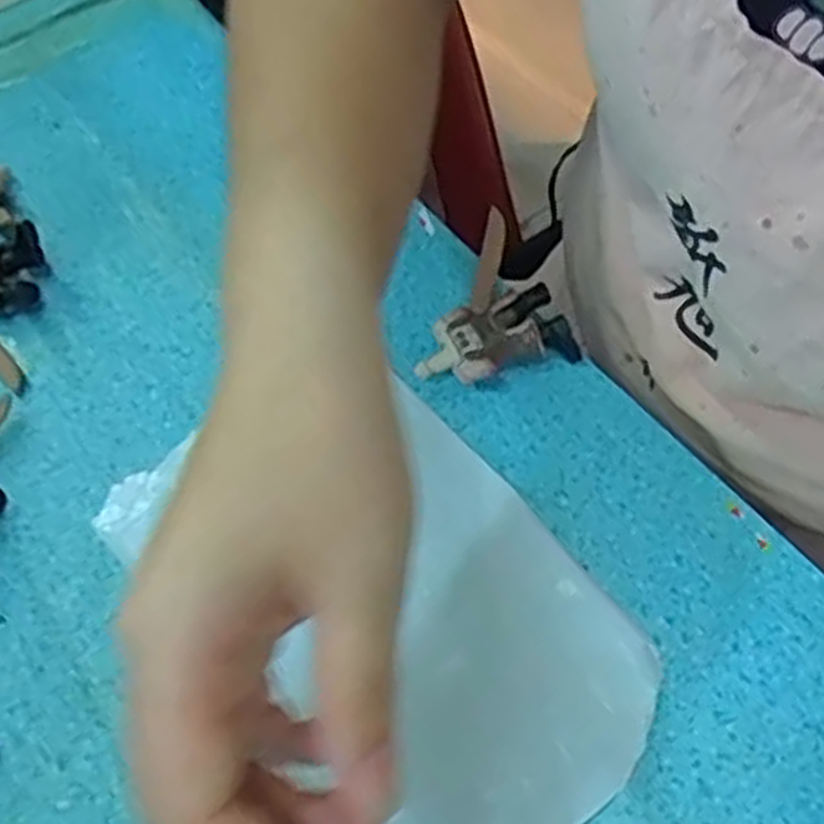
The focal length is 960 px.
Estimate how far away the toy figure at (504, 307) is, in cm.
38.4
